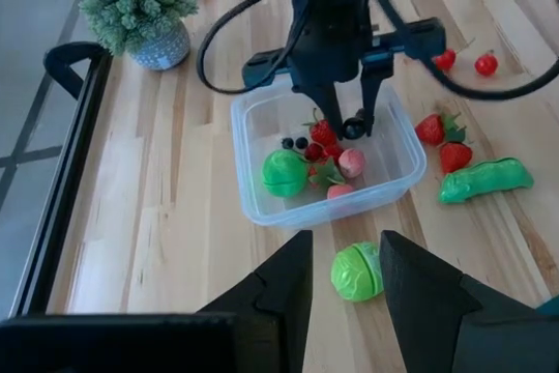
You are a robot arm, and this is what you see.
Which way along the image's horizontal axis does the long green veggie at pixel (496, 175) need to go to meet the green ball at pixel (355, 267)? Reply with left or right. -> left
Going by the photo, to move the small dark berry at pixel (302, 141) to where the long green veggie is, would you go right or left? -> right
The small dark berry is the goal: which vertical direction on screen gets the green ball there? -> up
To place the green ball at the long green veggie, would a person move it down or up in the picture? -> up
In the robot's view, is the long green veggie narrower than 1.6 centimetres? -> no
